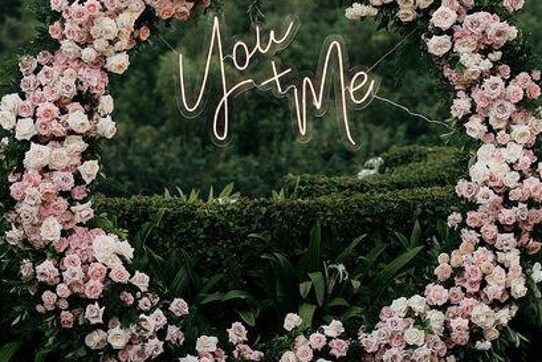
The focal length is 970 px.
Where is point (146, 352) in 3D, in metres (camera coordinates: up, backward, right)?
(-0.89, -5.12, -0.65)

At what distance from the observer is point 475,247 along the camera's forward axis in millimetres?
5326

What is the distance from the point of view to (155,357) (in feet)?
17.0

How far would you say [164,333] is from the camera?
17.5 ft

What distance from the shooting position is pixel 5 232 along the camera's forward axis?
5230mm

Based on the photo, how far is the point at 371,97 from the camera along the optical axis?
619 centimetres

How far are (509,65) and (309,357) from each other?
196 centimetres

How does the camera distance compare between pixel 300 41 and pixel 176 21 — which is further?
pixel 300 41

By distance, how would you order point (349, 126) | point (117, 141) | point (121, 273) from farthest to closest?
point (117, 141)
point (349, 126)
point (121, 273)

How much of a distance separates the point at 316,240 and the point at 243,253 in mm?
468

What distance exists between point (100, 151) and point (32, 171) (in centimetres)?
54

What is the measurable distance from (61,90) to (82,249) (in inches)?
33.2

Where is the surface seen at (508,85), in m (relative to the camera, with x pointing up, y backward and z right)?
(0.53, -5.37, 1.31)

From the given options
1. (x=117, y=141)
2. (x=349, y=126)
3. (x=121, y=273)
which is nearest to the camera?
(x=121, y=273)

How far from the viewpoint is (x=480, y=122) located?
5.38m

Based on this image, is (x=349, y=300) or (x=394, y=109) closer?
(x=349, y=300)

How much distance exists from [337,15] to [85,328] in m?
16.8

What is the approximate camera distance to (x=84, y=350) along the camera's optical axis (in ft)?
16.8

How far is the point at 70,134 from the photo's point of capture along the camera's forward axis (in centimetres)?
523

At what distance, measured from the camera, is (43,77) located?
17.1 feet

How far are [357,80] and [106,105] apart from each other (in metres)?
1.73

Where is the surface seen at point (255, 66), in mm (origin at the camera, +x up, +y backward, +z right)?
(2208, -18829, -308)
